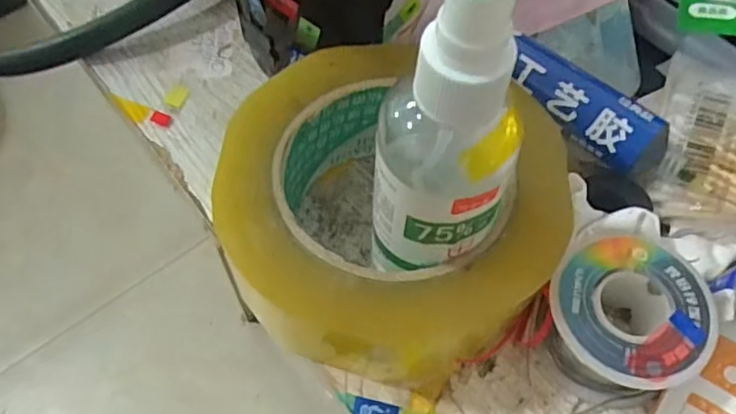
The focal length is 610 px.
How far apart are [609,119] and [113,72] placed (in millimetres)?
224

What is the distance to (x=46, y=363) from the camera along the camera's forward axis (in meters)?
0.951

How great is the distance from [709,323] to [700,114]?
0.273 ft

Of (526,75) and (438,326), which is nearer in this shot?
(438,326)

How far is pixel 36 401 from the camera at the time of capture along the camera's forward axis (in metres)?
0.919

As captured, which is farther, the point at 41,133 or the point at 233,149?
the point at 41,133

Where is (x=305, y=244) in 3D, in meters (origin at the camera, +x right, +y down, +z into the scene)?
(-0.020, 0.012, 0.195)

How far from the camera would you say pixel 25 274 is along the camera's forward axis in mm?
1119

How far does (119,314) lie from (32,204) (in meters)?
0.340

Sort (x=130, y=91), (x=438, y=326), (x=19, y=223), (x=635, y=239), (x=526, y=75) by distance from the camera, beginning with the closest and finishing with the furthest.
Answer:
(x=438, y=326) → (x=635, y=239) → (x=526, y=75) → (x=130, y=91) → (x=19, y=223)

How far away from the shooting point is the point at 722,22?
235 mm

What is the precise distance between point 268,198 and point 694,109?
6.57 inches

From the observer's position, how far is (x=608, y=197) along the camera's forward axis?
0.236 m

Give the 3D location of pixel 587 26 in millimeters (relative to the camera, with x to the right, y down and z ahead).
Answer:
(95, -78, 265)

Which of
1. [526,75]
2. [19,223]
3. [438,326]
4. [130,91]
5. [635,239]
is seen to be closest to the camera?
[438,326]

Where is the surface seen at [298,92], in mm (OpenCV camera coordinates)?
(-26, -43, 227)

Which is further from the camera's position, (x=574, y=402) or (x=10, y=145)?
(x=10, y=145)

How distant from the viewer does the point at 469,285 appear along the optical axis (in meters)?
0.195

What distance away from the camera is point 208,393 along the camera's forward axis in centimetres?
94.2

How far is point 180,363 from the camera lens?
0.954 m

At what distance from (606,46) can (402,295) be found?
0.494 feet

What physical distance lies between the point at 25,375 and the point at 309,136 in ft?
3.002

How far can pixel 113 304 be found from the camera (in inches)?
39.93
